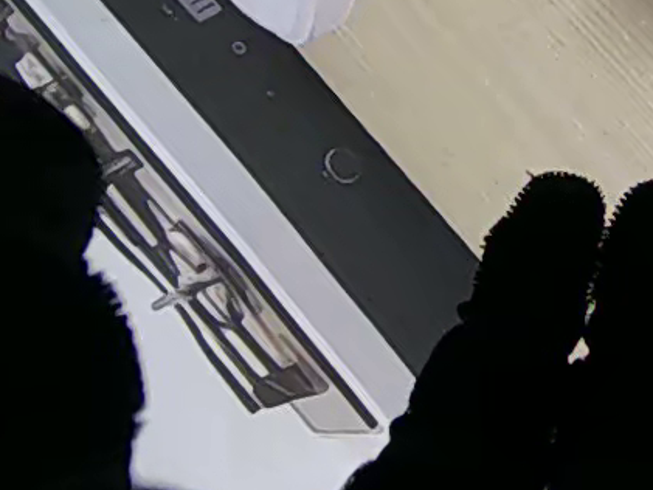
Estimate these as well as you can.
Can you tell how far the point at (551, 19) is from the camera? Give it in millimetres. 202 mm
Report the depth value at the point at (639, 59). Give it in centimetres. 18.4 cm
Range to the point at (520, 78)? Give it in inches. 9.1 in
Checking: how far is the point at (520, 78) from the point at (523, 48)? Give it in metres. 0.012 m
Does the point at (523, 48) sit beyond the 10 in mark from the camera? Nope
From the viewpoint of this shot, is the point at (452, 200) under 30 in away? Yep
